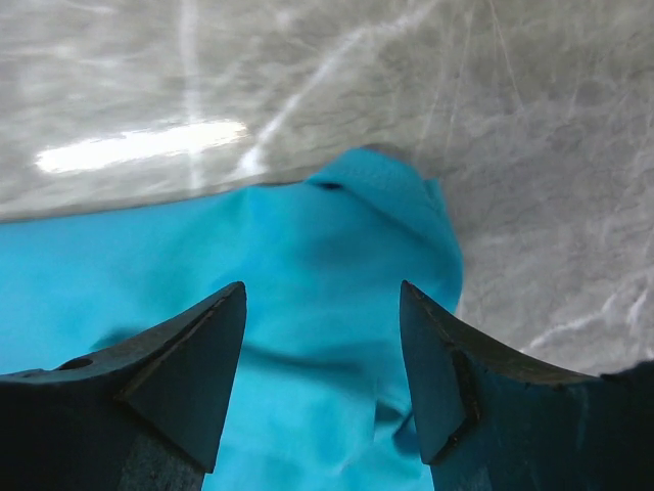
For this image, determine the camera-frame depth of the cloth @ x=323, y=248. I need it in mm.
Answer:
Roughly 184 mm.
